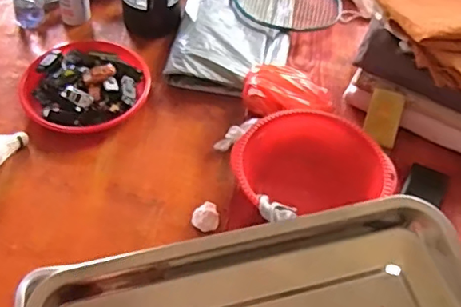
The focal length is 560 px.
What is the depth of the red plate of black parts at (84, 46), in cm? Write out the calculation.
Edges: (18, 87), (150, 87)
True size ≈ 26.3 cm
Size in pixels = 150 - 18 = 132 px
Distance from the camera = focal length · true size / size in pixels = 560 · 26.3 / 132 = 111.6 cm
